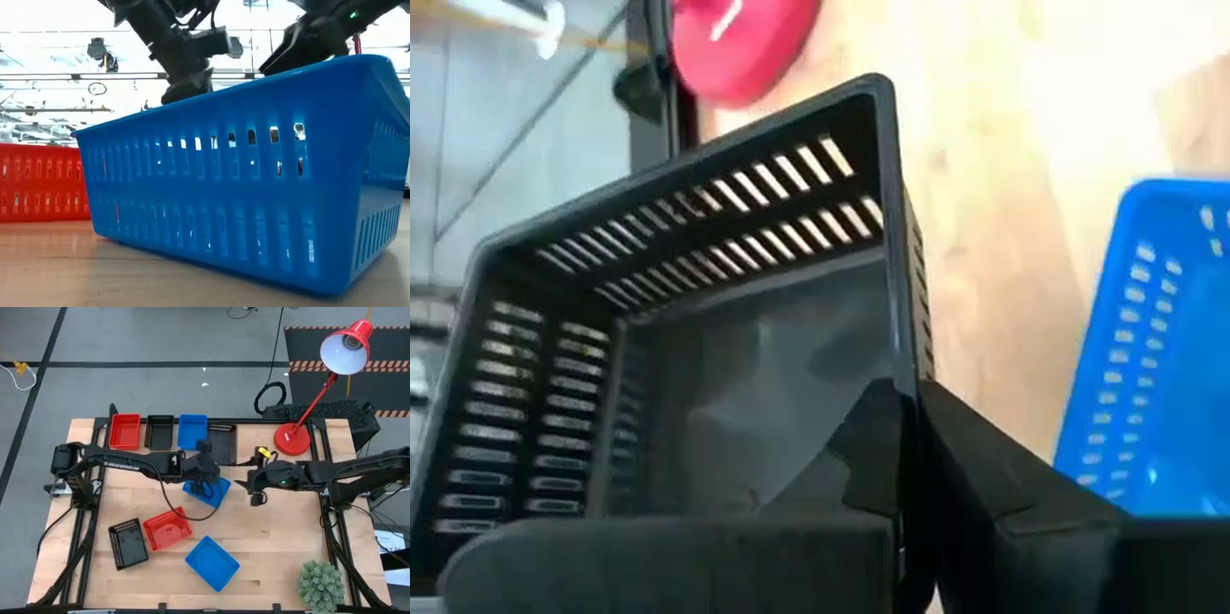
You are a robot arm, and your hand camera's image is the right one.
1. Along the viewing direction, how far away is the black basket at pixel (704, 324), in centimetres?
20.1 centimetres
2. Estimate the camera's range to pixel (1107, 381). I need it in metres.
0.172 metres
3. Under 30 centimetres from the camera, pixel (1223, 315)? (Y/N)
Y
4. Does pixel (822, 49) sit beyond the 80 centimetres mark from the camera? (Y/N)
N
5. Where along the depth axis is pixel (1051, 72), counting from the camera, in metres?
0.239 metres
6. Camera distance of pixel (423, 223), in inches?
171.5 inches
